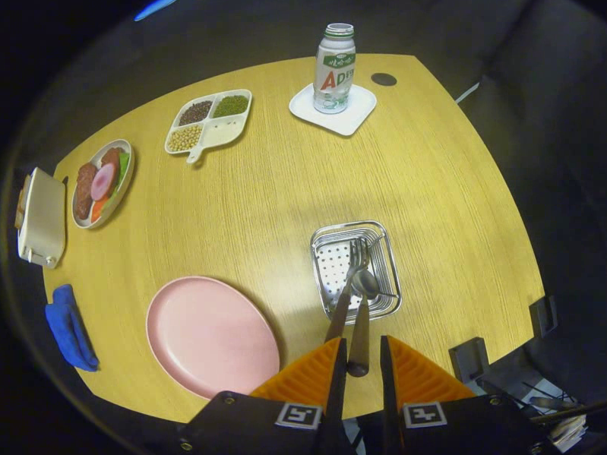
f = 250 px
camera to the white coaster at <353, 117> distance pls
Answer:
39.6 centimetres
Between the bottle at <335, 67> and the wooden table at <301, 166>, what's the distance?
Answer:
18.4 centimetres
Estimate depth: point <194, 93>.
Answer:
47.4 centimetres
Range to the wooden table at <301, 166>?
Answer:
37.2 centimetres
